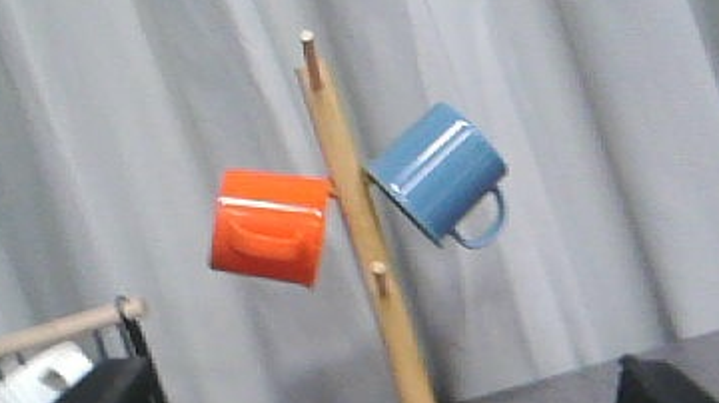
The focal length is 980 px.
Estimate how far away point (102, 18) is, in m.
0.83
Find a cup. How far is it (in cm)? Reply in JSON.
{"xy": [440, 166], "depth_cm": 64.1}
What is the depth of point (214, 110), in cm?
82.6
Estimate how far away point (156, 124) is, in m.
0.84
